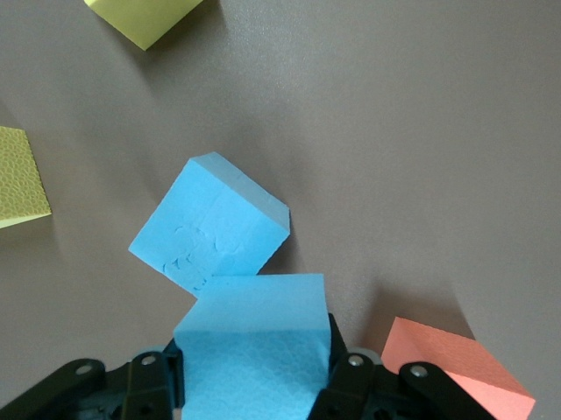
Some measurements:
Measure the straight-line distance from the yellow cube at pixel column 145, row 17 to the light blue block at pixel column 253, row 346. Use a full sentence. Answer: The straight-line distance between the yellow cube at pixel column 145, row 17 and the light blue block at pixel column 253, row 346 is 7.4 inches.
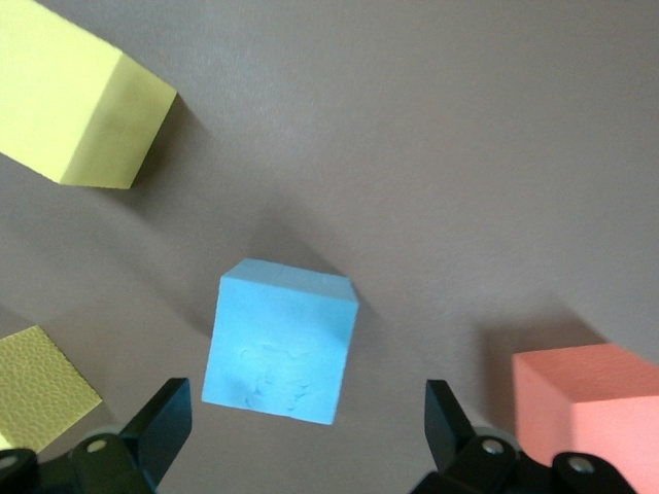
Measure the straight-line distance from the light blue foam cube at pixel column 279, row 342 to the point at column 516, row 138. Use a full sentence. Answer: The straight-line distance between the light blue foam cube at pixel column 279, row 342 and the point at column 516, row 138 is 6.8 inches.
